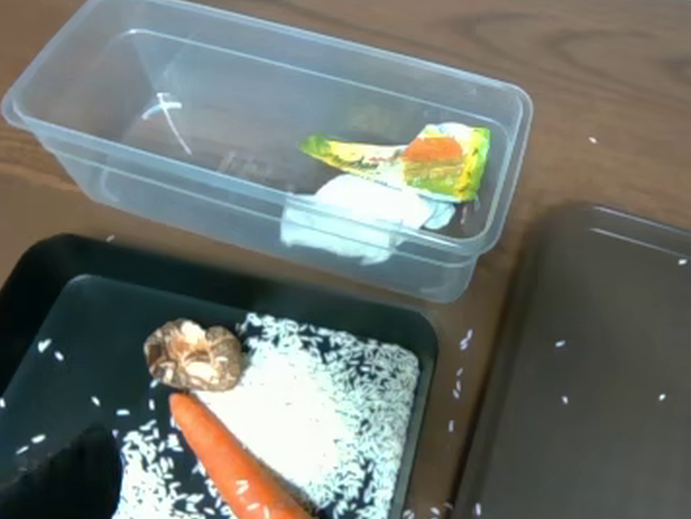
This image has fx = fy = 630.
Operator: Please tell me whether the surface at column 471, row 33 or the surface at column 525, row 184 is farther from the camera.
Robot: the surface at column 471, row 33
Operator: How far is the surface at column 552, row 351 from where the picture was taken, in centimeters?
Robot: around 41.0 cm
Operator: Camera distance of the surface at column 331, row 343, in centimeters?
Robot: around 42.2 cm
Operator: Find the distance between the surface at column 657, row 372 and the camera. [centimeters]
Robot: around 39.9 cm
Operator: How far into the scene is the surface at column 155, row 97, counting from the camera, in centimeters?
Robot: around 52.6 cm
